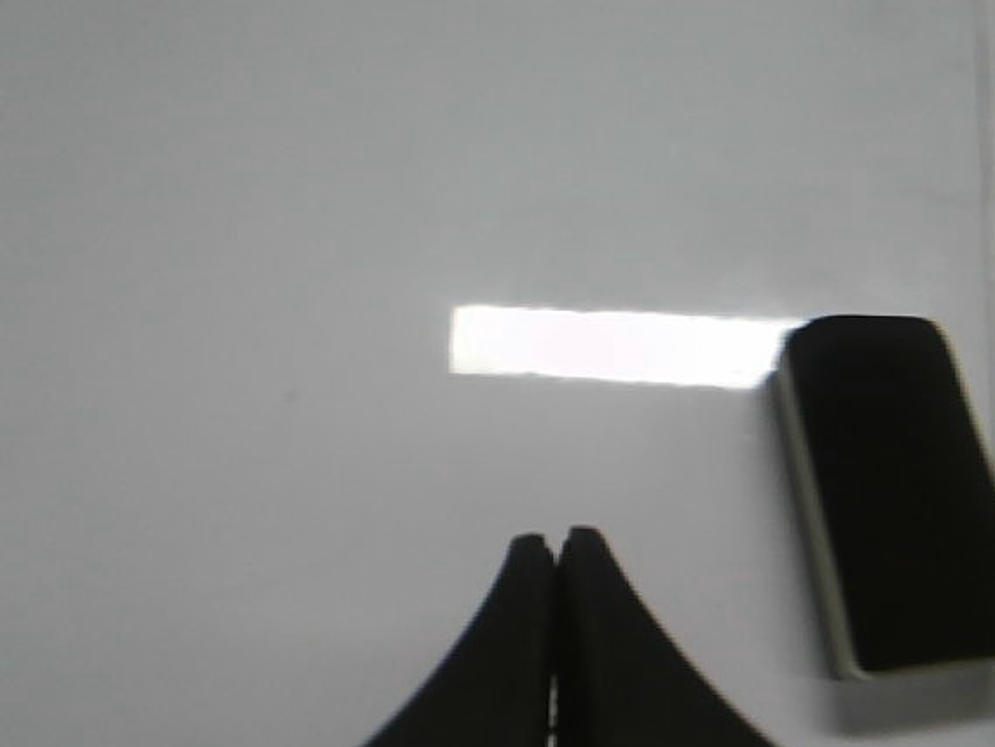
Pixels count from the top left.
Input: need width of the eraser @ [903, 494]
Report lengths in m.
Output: 0.060
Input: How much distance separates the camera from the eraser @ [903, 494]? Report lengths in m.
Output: 0.261
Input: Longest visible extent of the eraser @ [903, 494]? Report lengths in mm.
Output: 110
